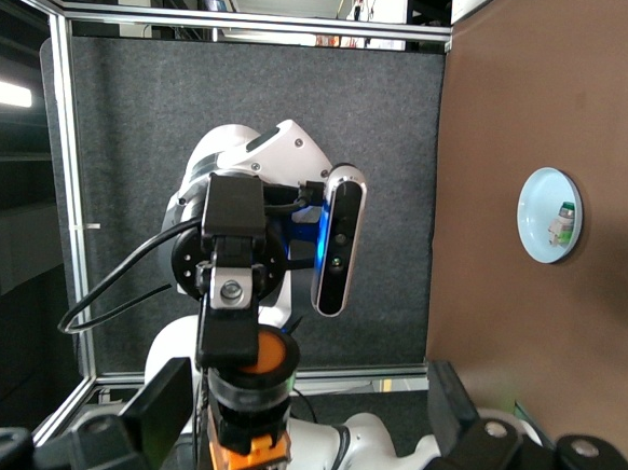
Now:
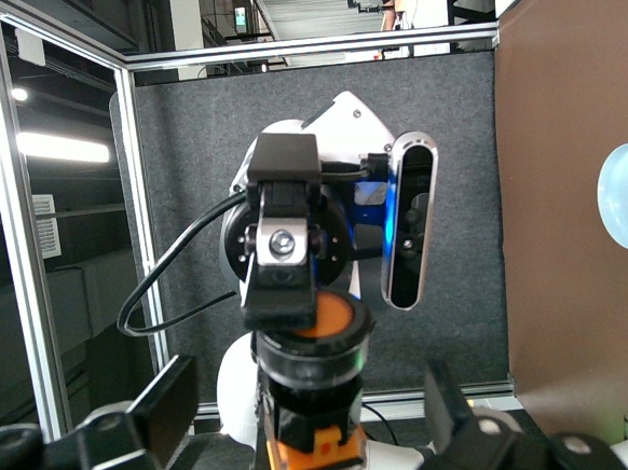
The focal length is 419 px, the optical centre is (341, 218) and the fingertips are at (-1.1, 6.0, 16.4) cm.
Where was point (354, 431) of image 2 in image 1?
[282, 436]
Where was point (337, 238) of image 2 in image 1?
[274, 259]
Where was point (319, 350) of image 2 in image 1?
[259, 384]
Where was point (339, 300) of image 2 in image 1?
[275, 338]
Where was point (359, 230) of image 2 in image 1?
[294, 245]
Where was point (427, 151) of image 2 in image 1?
[357, 186]
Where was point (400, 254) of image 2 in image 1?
[329, 271]
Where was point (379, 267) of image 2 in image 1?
[310, 276]
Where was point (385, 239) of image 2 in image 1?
[317, 256]
